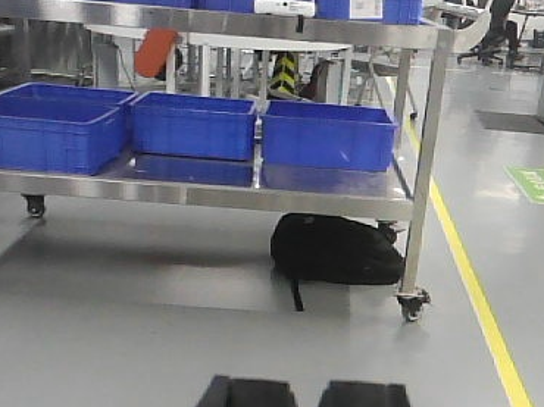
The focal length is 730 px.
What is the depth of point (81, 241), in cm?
255.3
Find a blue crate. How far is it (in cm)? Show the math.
Position in the image: (310, 134)
Edges: (264, 131), (393, 141)
Size in the image = sqrt((393 - 264)**2 + (141 - 131)**2) = 129 px
True size ~ 41.0 cm
Distance from the camera = focal length * true size / size in the image = 730 * 41.0 / 129 = 232.0 cm
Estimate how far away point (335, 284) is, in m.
2.379
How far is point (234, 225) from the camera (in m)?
2.797
